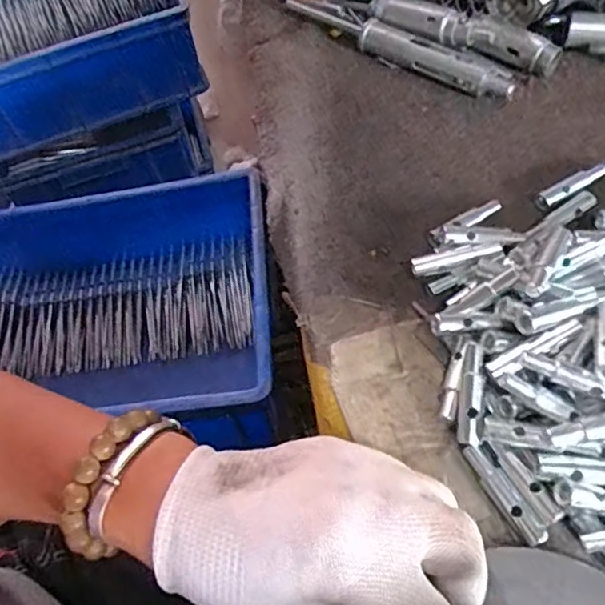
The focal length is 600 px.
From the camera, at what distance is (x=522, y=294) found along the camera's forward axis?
322 mm

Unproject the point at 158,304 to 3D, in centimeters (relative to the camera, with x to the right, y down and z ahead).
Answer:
(-17.7, 0.2, 72.2)

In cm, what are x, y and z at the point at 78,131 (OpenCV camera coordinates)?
(-33.1, -25.3, 85.6)

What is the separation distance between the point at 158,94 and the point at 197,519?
0.732m

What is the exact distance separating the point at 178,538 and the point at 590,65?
0.433 metres

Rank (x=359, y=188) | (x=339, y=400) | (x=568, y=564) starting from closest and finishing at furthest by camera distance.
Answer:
(x=568, y=564) < (x=339, y=400) < (x=359, y=188)

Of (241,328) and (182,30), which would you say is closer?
(241,328)

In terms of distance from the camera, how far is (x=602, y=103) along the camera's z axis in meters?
0.432

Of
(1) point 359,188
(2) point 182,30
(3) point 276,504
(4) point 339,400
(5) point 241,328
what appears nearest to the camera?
(3) point 276,504

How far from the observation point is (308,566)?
0.227 meters

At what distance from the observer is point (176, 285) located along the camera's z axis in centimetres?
71.8

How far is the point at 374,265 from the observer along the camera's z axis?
37.2 cm

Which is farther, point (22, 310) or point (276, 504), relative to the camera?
point (22, 310)

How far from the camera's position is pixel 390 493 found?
0.250 meters

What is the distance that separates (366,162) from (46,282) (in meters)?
0.482

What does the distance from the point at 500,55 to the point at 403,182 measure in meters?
0.135

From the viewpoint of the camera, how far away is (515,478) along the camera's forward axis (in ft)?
0.988

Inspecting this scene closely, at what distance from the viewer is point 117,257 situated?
0.727 m

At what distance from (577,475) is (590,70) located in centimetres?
31.3

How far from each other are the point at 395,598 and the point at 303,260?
201 mm

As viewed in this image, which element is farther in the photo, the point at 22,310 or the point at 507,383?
the point at 22,310

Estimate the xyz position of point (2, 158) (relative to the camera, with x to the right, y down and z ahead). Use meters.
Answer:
(-0.438, -0.210, 0.837)

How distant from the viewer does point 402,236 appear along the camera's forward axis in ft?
1.257
